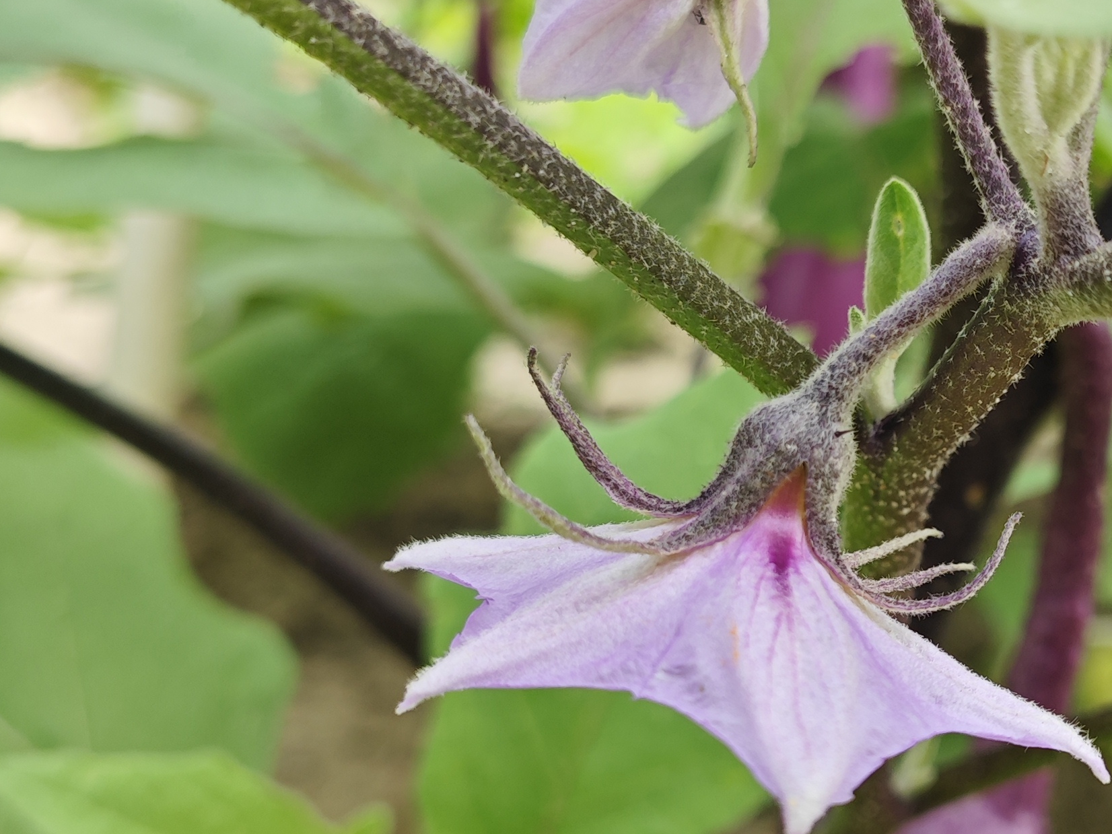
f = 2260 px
1. Tell me how far into the scene the plant branch seen at (437, 115) sits, measured from the camera.
0.160 meters.
2. Quick one: the spot at (583, 9) or the spot at (717, 549), which is farther out from the camera?
The spot at (583, 9).
3. Between the spot at (532, 573) and the spot at (644, 802), which is nearer the lens?
The spot at (532, 573).
4. Depth reading at the drooping flower seen at (724, 628)?
0.151 meters.
